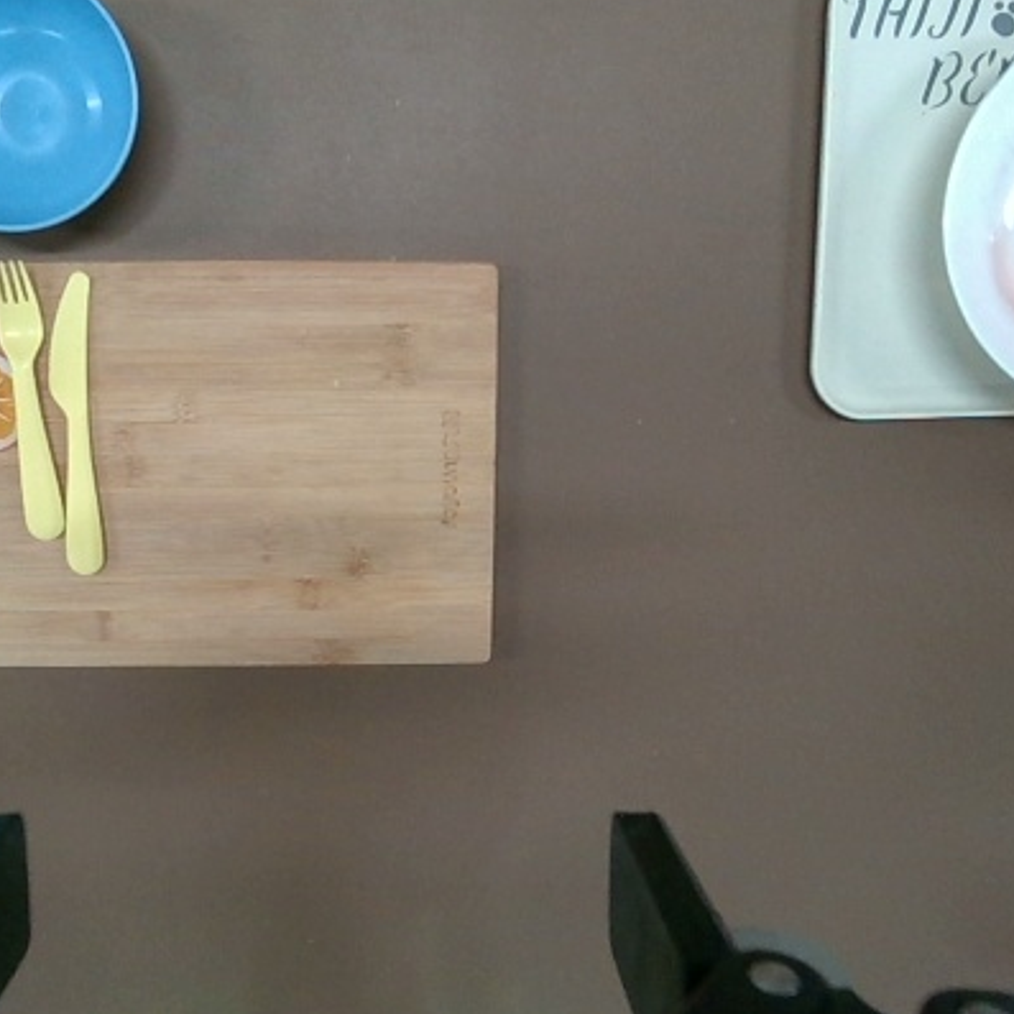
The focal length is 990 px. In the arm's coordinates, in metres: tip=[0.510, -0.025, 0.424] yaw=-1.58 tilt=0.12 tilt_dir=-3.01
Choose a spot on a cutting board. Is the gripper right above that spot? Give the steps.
Cutting board: at (292, 412)
Where the gripper would land: (353, 423)
Gap right in the image ≈ -0.035 m
Gap up in the image ≈ 0.008 m
Image right, in the arm's axes = (cos(yaw), sin(yaw)) = (cos(-1.58), sin(-1.58)) = (-0.009, -1.000)
Image up, in the arm's axes = (-sin(yaw), cos(yaw)) = (1.000, -0.009)
Move = gap right · image right + gap up · image up = -0.035 · (-0.009, -1.000) + 0.008 · (1.000, -0.009) = (0.008, 0.035) m
Goal = tip + move = (0.510, -0.025) + (0.008, 0.035) = (0.518, 0.010) m
Length of the move = √(0.008² + 0.035²) = 0.036 m
Lined up (within 0.02 m)? 0.036 ≥ 0.02, so no
